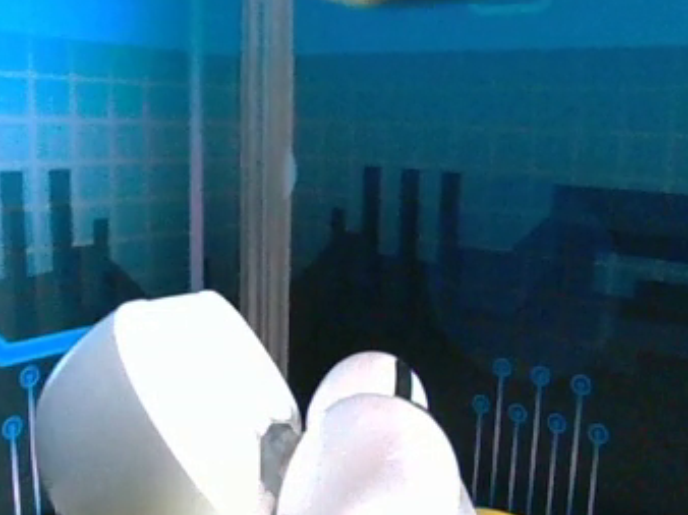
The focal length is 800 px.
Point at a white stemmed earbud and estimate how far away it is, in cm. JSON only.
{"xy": [369, 493], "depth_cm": 6.4}
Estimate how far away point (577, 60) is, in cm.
63.1
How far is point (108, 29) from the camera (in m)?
0.675
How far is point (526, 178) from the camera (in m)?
0.669
